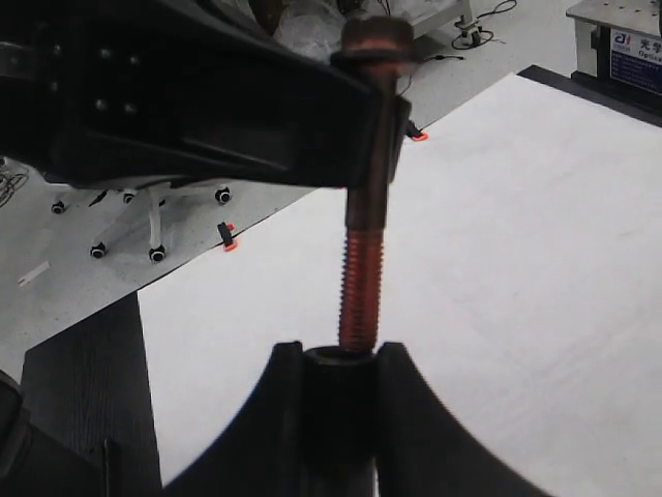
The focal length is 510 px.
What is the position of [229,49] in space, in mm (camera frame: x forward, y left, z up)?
(91, 19, 32)

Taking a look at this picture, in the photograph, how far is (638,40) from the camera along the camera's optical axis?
614 mm

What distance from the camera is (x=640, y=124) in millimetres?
562

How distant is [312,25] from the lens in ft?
8.359

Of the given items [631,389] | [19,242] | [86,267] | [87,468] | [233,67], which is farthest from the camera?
[19,242]

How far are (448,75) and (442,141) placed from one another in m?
1.874

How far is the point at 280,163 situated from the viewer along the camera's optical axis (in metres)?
0.096

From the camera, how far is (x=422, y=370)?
44.0cm

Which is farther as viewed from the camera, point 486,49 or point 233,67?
point 486,49

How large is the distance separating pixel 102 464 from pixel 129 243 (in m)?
2.096

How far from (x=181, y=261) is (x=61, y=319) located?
57.5 cm

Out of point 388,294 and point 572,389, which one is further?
point 388,294

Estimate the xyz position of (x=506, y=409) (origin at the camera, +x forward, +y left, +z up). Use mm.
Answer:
(389, -129, -138)

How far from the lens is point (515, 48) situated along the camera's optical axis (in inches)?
93.20

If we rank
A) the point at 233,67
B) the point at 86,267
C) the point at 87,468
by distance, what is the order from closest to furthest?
the point at 233,67
the point at 87,468
the point at 86,267

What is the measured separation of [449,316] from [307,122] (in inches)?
16.03

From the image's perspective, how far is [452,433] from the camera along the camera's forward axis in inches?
3.02

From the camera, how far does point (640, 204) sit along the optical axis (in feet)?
1.581

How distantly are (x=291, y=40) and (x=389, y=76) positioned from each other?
2.617m

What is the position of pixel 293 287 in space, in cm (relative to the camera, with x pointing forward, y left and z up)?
(57.6, 4.9, -6.7)

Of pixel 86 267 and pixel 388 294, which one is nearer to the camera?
pixel 388 294

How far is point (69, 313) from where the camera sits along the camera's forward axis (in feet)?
7.179
